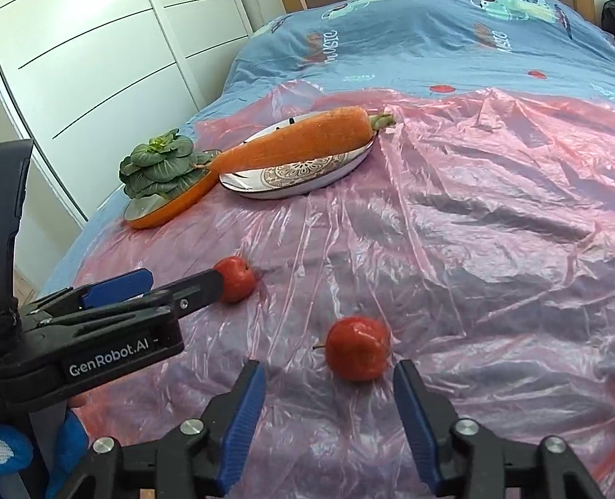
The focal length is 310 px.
the surface at <538, 107> range from camera (mm) = 283
the surface at <310, 92> z-depth (mm) = 467
estimated depth of the surface at <542, 289> (mm) = 133
depth reading for the surface at <343, 194> (mm) = 263
distance from camera to the surface at <378, 439> (mm) = 121
the surface at <301, 493> depth from viewpoint (mm) = 113
Euclidean distance the surface at <343, 194> to the surface at <543, 498> (mm) = 249
